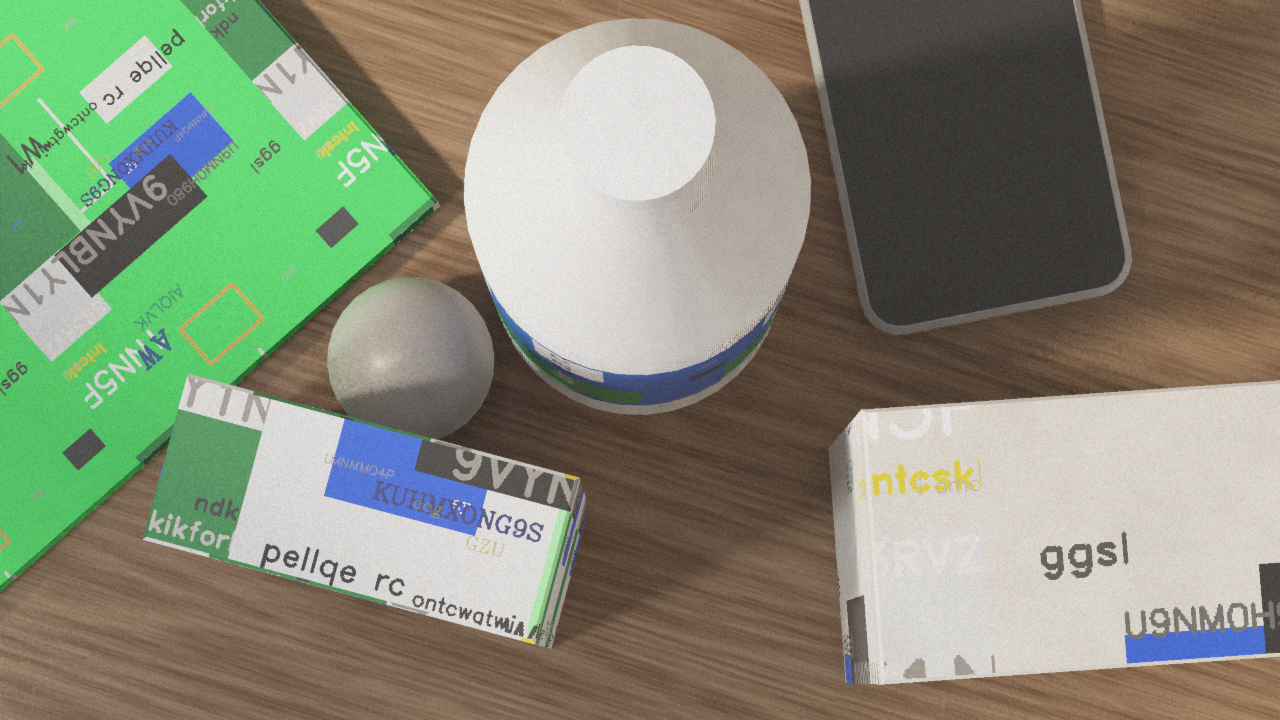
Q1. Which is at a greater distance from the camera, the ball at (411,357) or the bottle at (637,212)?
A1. ball

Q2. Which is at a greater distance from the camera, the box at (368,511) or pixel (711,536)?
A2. pixel (711,536)

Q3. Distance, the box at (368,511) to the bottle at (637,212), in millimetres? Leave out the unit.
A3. 128

